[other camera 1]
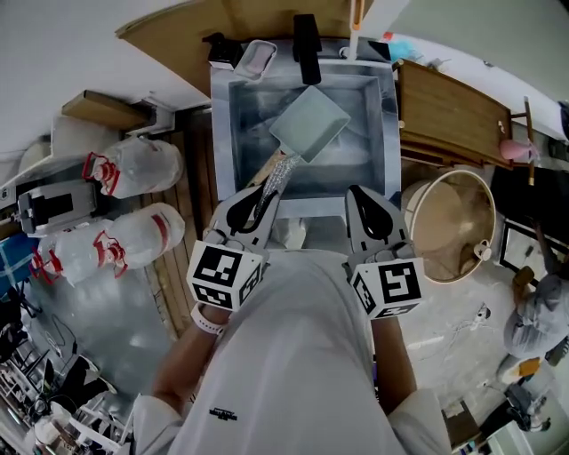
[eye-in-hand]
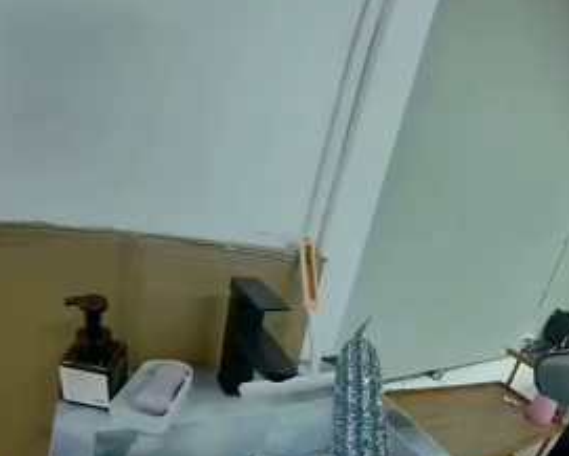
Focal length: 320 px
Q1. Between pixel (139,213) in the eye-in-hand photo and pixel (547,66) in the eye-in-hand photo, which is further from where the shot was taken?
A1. Pixel (547,66) in the eye-in-hand photo.

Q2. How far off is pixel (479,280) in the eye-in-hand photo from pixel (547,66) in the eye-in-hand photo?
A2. 95.0 cm.

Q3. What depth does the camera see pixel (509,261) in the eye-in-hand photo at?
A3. 124.8 cm.

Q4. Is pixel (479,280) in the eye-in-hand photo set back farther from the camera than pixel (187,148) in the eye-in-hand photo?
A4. Yes.

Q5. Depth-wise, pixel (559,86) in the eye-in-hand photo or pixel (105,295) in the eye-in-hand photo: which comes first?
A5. Pixel (105,295) in the eye-in-hand photo.

